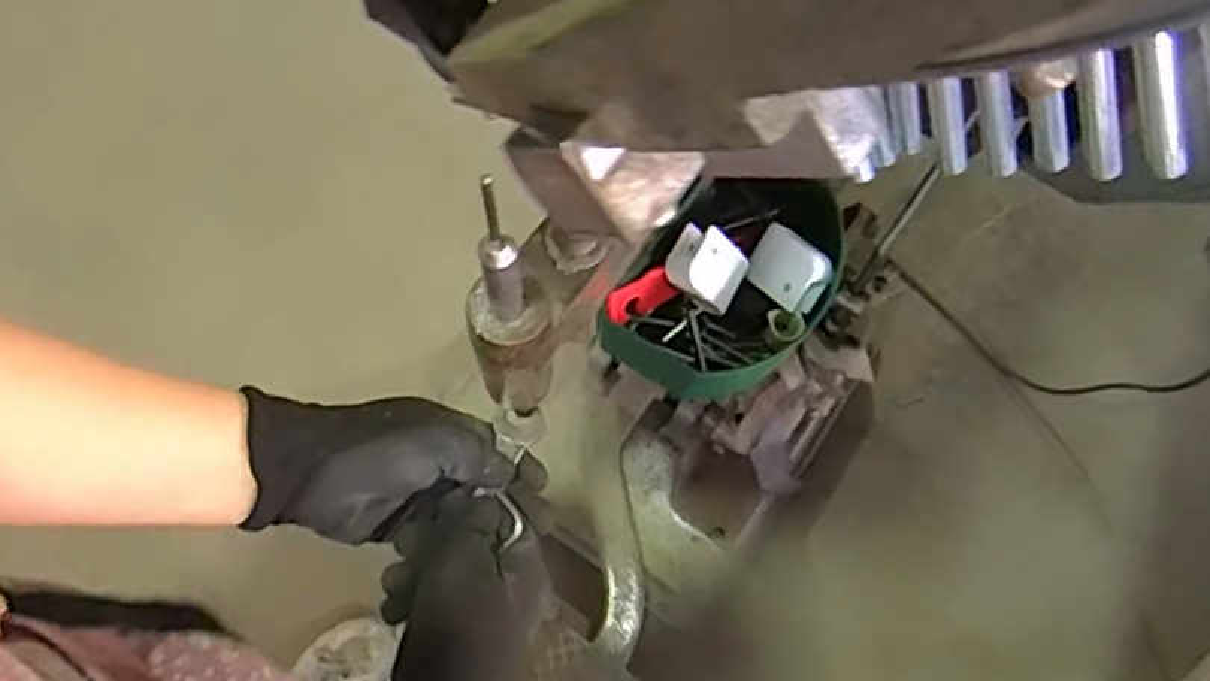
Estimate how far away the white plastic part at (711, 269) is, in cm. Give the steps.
Edge pixels: (673, 247), (740, 285)
Real size ≈ 4.3 cm
Size in pixels = sqrt((740 - 673)^2 + (285 - 247)^2) = 77 px
Focal length ≈ 900 px
Distance from the camera = focal length * real size / size in pixels = 900 * 4.3 / 77 = 50.3 cm
